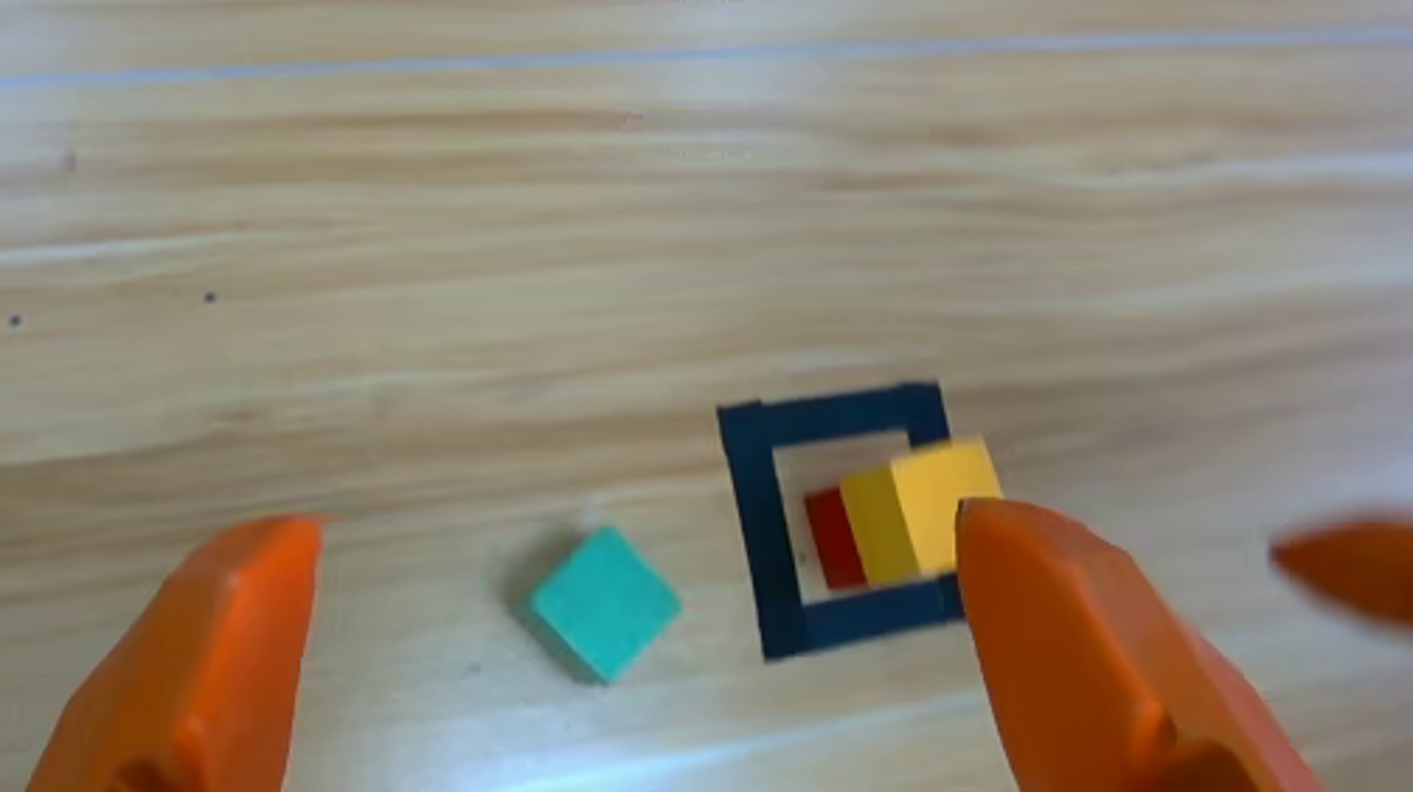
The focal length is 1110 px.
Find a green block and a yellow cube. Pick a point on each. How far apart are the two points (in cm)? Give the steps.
Green block: at (605, 602), depth ≈ 37.9 cm
Yellow cube: at (897, 504), depth ≈ 37.1 cm
Difference in the image plane ≈ 10.4 cm
Depth difference = 37.9 - 37.1 = 0.8 cm
Distance = √(difference in the image plane² + depth difference²) = √(10.4² + 0.8²) = 10.4 cm
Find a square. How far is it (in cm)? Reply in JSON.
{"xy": [754, 428], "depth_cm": 44.8}
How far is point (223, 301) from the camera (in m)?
0.408
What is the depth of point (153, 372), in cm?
39.8
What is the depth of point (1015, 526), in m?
0.119
